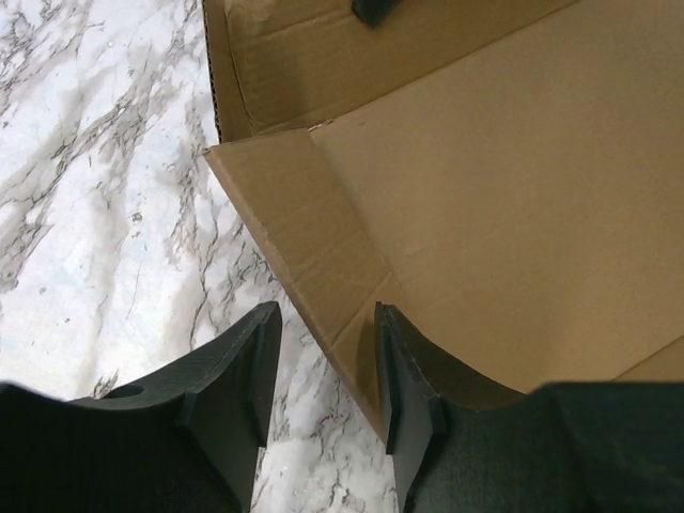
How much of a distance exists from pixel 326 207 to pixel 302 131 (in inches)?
1.48

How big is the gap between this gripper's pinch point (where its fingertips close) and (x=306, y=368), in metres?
0.095

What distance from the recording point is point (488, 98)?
19.4cm

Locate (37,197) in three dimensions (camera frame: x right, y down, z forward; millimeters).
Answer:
(-219, -46, 295)

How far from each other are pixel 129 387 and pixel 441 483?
0.187 feet

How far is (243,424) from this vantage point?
0.317 ft

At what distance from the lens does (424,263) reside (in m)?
0.193

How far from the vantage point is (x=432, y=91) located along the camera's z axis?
192 millimetres

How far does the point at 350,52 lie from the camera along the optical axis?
0.564 ft

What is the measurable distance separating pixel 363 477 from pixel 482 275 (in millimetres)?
118

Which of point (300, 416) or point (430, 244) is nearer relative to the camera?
point (430, 244)

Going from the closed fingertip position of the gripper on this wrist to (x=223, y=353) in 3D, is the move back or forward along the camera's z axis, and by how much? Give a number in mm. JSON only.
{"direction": "back", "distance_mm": 53}

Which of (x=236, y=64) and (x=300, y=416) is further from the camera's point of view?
(x=300, y=416)

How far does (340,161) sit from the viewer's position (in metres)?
0.188

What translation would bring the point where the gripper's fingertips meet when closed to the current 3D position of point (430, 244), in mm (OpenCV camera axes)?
(46, -27, 44)

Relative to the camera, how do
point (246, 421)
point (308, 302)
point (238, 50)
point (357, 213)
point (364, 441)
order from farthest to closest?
point (364, 441) > point (357, 213) > point (238, 50) > point (308, 302) > point (246, 421)

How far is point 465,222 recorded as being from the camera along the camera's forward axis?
0.194 meters

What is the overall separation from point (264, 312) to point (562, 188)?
5.95 inches

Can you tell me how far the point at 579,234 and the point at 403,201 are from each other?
8.5 cm

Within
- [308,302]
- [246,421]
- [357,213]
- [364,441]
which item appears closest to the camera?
[246,421]

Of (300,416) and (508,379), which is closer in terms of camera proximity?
(508,379)

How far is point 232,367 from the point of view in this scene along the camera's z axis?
0.293ft

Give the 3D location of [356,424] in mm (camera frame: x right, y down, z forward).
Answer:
(6, 86, 220)

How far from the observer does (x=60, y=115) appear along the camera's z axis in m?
0.320

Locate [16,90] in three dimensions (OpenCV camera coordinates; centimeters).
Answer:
(-26.6, -13.8, 33.5)

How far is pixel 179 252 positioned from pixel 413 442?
23.1cm

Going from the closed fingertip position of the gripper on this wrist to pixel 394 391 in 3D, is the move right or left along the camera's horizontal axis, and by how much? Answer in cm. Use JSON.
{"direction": "right", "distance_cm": 1.8}
